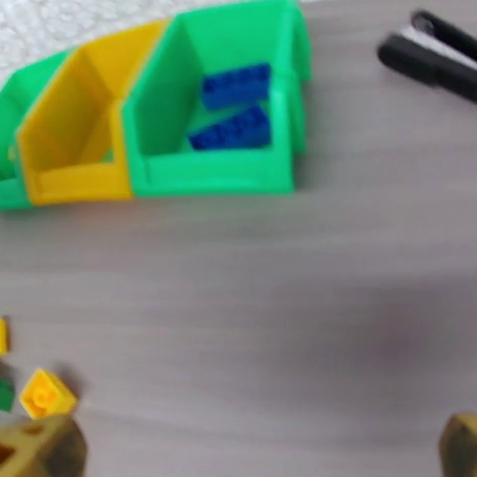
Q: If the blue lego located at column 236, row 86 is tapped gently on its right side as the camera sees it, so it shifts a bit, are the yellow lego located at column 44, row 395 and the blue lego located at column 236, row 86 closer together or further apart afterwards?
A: closer together
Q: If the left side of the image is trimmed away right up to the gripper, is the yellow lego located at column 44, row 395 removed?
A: yes
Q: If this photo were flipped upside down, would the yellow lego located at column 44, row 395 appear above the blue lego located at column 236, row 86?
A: yes
